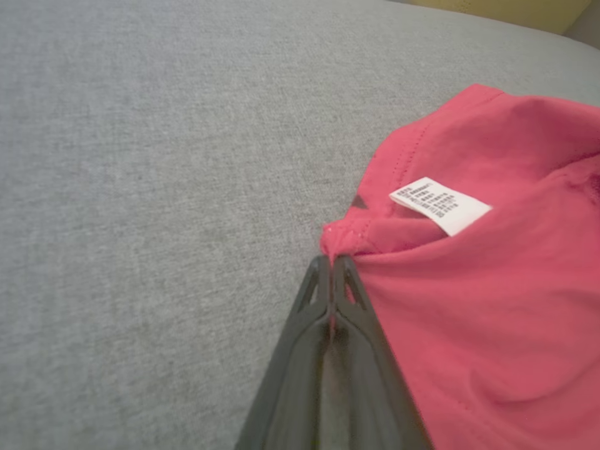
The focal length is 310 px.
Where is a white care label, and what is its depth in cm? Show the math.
Position in the image: (440, 204)
Endpoints: (402, 187), (473, 222)
Span in pixels = √((473 - 402)² + (222 - 187)²) = 79 px
True span ≈ 3.1 cm
Distance = focal length × true span / span in pixels = 310 × 3.1 / 79 = 12.2 cm
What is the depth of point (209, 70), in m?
0.146
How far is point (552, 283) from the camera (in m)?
0.120
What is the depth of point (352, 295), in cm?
9.0
